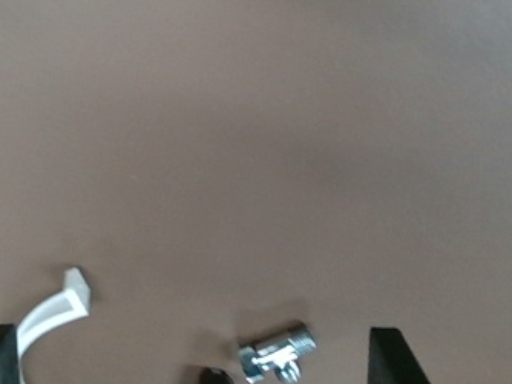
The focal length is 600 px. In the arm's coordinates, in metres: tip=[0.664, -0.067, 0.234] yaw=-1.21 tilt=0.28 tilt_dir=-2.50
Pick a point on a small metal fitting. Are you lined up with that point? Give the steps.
Small metal fitting: at (275, 352)
Spot straight below the gripper: (185, 104)
Gap right in the picture ≈ 0.060 m
Gap up in the picture ≈ -0.197 m
Picture right, in the arm's axes = (cos(yaw), sin(yaw)) = (cos(-1.21), sin(-1.21)) = (0.353, -0.936)
Picture up, in the arm's axes = (-sin(yaw), cos(yaw)) = (0.936, 0.353)
Move = gap right × picture right + gap up × picture up = 0.060 × (0.353, -0.936) + (-0.197) × (0.936, 0.353) = (-0.163, -0.126) m
Goal = tip + move = (0.664, -0.067) + (-0.163, -0.126) = (0.501, -0.193) m
Length of the move = √((-0.163)² + (-0.126)²) = 0.206 m
Lined up (within 0.02 m)? 0.206 ≥ 0.02, so no
